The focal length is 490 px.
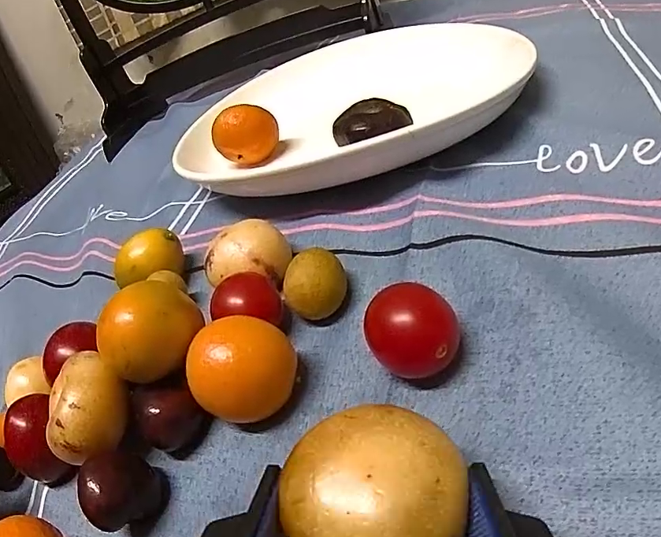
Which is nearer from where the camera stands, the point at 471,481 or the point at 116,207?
the point at 471,481

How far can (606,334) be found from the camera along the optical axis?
0.136m

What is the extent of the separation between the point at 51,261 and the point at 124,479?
0.293 metres

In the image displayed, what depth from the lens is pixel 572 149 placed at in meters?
0.218

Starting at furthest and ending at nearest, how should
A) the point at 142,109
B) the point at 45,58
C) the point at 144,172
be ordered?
the point at 45,58
the point at 142,109
the point at 144,172

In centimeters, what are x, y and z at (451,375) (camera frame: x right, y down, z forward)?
(3.9, 3.4, 15.1)

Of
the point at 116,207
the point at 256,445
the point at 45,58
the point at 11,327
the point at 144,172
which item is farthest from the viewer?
the point at 45,58

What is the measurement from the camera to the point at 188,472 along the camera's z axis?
16.1 centimetres

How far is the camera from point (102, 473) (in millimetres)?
142

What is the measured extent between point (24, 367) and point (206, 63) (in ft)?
1.461

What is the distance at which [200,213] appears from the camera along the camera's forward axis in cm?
31.2

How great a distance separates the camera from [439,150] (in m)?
0.263

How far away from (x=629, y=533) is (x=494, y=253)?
0.112m

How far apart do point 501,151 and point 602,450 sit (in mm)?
175

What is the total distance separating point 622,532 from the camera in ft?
0.297

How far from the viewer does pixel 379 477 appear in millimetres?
93

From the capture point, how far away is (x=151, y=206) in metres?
0.357

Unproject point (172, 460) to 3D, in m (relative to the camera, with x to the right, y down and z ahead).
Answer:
(-0.063, 0.071, 0.170)

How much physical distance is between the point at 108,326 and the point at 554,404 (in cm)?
15.2

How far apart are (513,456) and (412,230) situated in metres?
0.114

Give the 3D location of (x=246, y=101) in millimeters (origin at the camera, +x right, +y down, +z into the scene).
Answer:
(-74, -147, 400)

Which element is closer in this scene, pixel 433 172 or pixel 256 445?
pixel 256 445
